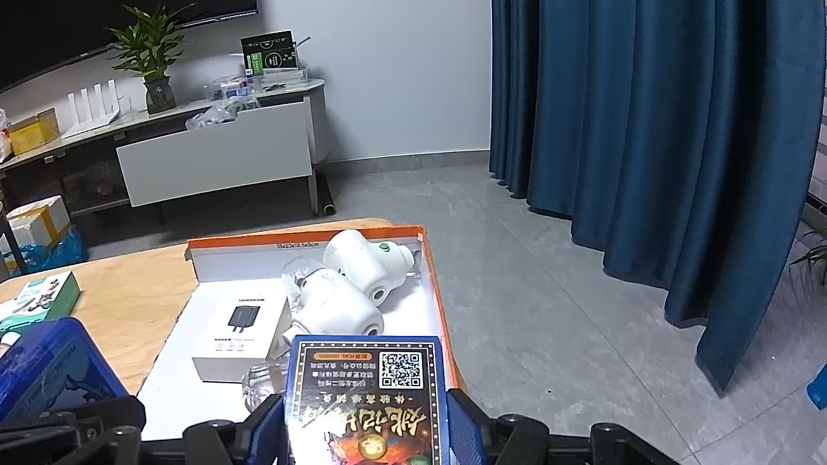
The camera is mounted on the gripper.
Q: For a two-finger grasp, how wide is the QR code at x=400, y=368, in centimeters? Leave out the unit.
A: 1.4
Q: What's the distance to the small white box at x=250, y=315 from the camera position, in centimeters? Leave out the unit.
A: 32.2
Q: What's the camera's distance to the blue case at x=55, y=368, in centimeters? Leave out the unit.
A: 13.0
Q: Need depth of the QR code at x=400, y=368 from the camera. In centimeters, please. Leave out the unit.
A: 14.3
